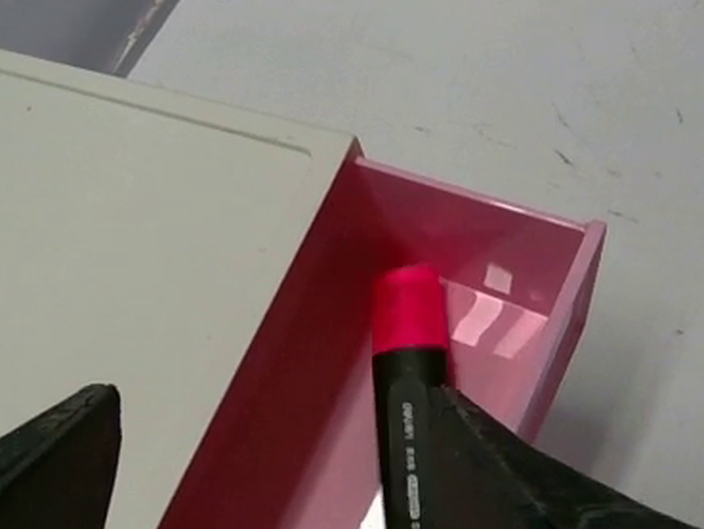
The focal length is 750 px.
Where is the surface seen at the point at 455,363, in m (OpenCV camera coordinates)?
(0.036, 0.035, 0.263)

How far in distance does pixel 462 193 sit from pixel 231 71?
297 mm

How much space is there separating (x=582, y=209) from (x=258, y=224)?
8.34 inches

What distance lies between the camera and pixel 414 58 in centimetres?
45.8

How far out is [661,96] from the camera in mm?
409

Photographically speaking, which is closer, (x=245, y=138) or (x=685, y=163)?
(x=245, y=138)

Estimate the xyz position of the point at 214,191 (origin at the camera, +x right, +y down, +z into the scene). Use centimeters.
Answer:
(-4.5, -2.4, 24.6)

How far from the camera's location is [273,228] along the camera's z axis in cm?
23.4

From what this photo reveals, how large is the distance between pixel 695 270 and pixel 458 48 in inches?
7.31

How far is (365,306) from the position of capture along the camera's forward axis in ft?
0.96

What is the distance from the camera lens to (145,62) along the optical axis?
20.27 inches

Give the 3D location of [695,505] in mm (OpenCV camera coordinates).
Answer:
(144, 101, 317)

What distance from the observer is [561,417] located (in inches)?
13.59

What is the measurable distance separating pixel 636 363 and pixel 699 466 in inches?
2.02

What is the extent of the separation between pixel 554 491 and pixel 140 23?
522mm

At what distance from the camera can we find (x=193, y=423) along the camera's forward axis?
0.687ft

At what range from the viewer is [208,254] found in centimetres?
23.5

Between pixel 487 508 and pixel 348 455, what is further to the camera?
pixel 348 455

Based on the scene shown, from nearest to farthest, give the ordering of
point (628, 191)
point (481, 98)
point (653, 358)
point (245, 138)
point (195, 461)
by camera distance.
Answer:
point (195, 461)
point (245, 138)
point (653, 358)
point (628, 191)
point (481, 98)

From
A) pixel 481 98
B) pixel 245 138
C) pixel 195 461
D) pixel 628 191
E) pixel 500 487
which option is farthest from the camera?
pixel 481 98

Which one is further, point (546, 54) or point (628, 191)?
point (546, 54)

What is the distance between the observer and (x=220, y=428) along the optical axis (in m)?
0.22

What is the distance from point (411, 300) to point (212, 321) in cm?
7.3
